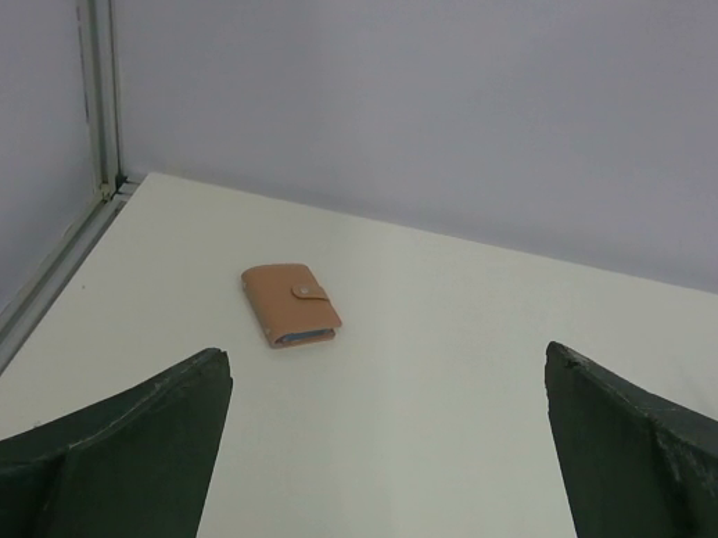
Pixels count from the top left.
**What distance separates the surface at (544, 344) from the camera?
(a) 0.64 m (b) 0.39 m**
a

**Figure out whether the surface at (476, 484) or the surface at (605, 101) is nearer the camera.
(a) the surface at (605, 101) (b) the surface at (476, 484)**
b

**What's the depth to the surface at (319, 463)?
(a) 0.45 m (b) 0.16 m (c) 0.27 m (d) 0.09 m**
a

**Tell me how far into the scene the surface at (118, 408) sits, measured from the camera.
(a) 0.18 m (b) 0.32 m (c) 0.06 m (d) 0.10 m**
d

**Quick one: depth of the surface at (681, 118)?
(a) 0.68 m (b) 1.18 m (c) 0.39 m**
a

